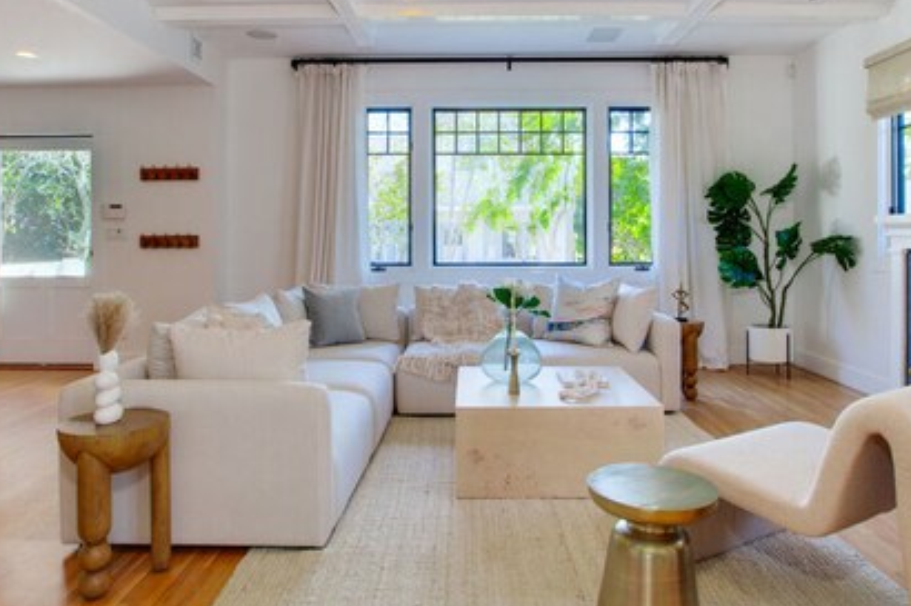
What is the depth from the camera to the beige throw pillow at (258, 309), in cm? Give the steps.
Edge pixels: (229, 302), (281, 324)
Real size across the view ~ 32.2 cm
Size in pixels = sqrt((281 - 229)**2 + (324 - 302)**2) = 56 px
Focal length ~ 670 px
Distance from the camera = focal length * real size / size in pixels = 670 * 32.2 / 56 = 385.3 cm
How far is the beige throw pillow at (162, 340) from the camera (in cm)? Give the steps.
Edge pixels: (202, 307), (165, 379)
Real size across the view ~ 33.0 cm
Size in pixels = sqrt((202 - 165)**2 + (379 - 307)**2) = 81 px
Distance from the camera = focal length * real size / size in pixels = 670 * 33.0 / 81 = 273.0 cm
